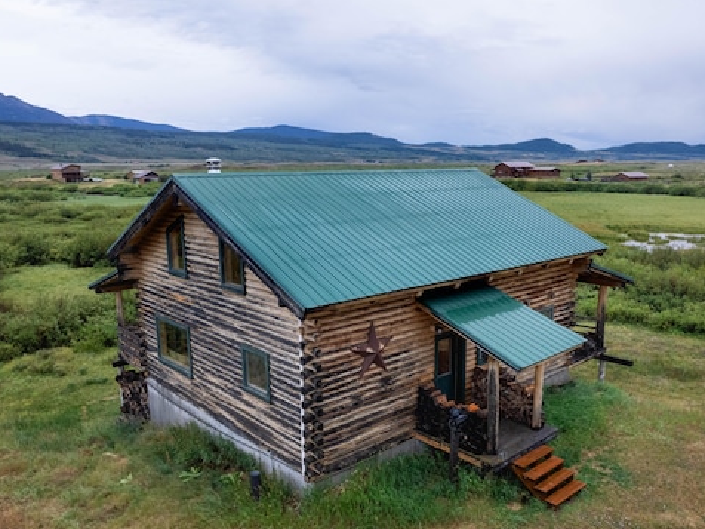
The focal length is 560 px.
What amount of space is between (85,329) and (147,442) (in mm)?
12007

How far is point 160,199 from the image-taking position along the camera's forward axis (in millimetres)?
12425

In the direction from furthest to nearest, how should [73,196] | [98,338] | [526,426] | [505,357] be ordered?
[73,196] > [98,338] > [526,426] > [505,357]

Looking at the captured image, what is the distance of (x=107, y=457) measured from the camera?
14.1 m

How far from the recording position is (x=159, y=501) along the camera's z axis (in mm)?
11597

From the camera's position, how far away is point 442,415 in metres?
11.4

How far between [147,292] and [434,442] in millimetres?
8521

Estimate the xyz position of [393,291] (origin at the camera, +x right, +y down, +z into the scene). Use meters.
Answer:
(0.77, 0.51, 10.58)

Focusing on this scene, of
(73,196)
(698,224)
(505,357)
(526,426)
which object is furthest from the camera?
(73,196)

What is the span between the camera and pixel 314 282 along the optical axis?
1013 centimetres

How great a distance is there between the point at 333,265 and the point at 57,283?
28.5m

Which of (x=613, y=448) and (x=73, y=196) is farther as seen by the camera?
(x=73, y=196)

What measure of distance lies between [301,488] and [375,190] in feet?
24.8

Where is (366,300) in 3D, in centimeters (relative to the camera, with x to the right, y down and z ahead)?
(26, 65, 1020)

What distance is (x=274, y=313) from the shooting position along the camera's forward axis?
426 inches

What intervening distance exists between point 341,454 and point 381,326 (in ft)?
8.58

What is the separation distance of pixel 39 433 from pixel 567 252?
15.4 meters

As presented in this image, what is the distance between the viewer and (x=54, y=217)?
5569 centimetres

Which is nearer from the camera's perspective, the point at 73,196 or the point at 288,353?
the point at 288,353

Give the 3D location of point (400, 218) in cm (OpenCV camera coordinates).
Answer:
(117, -111, 1366)

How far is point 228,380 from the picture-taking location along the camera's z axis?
494 inches

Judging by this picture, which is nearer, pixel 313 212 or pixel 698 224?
pixel 313 212

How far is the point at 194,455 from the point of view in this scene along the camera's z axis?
43.4 feet
